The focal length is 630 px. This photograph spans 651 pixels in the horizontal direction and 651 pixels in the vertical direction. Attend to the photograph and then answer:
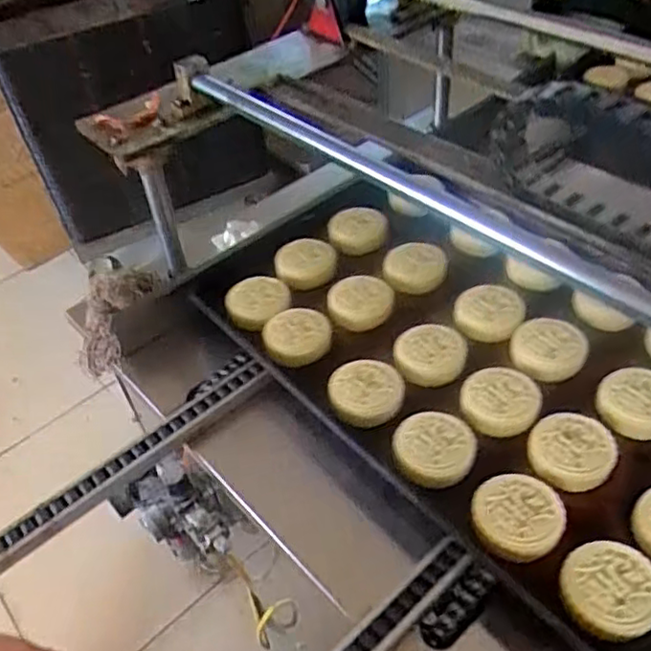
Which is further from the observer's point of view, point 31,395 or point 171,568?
point 31,395

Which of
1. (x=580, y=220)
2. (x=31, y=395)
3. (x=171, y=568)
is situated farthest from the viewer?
(x=31, y=395)

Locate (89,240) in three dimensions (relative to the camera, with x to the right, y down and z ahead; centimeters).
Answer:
(-64.8, -23.3, 173.9)

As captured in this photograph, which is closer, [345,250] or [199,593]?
[345,250]

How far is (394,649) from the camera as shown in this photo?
0.506 metres

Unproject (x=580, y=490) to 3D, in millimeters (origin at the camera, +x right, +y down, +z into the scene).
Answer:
(228, 147, 567)

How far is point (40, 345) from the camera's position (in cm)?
168.3

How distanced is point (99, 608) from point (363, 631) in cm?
83.9

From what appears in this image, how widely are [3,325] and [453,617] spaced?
163.2cm

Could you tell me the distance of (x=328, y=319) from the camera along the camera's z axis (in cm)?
71.7

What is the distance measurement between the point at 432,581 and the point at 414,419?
5.75 inches

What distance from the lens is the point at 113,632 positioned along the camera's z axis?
115.3cm

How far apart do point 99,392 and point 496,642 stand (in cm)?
115.6

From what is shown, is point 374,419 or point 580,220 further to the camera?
point 374,419

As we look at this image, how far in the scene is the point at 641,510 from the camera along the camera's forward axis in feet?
1.740

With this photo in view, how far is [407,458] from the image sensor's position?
57.6 cm

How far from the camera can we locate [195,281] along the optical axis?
0.764 m

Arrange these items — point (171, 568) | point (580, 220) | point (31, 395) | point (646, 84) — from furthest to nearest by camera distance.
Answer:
point (31, 395) → point (171, 568) → point (646, 84) → point (580, 220)

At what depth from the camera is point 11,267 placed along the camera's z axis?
2.011 metres

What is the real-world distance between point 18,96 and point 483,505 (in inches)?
56.33

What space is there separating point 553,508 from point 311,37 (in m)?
0.652

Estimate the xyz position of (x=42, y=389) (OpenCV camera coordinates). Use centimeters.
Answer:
(-71.2, 16.0, 159.3)

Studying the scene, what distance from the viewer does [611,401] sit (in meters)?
0.601
